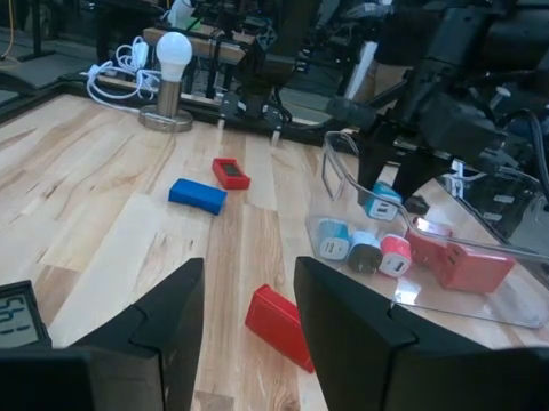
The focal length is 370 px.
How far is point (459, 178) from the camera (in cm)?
65.3
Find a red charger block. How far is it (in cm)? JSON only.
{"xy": [474, 270], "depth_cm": 35.9}
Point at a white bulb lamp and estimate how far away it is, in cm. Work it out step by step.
Position in the image: (161, 118)
Edges: (165, 33), (165, 131)
Span in pixels = 131 - 33 = 98 px
Real span ≈ 15.8 cm
Distance = focal length * real span / span in pixels = 370 * 15.8 / 98 = 59.7 cm
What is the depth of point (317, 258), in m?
0.394
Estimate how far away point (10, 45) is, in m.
4.624
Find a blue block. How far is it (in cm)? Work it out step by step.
Position in the image: (191, 193)
Edges: (171, 188), (222, 203)
Span in pixels = sqrt((222 - 171)^2 + (203 - 188)^2) = 53 px
Real span ≈ 6.2 cm
Distance = focal length * real span / span in pixels = 370 * 6.2 / 53 = 43.3 cm
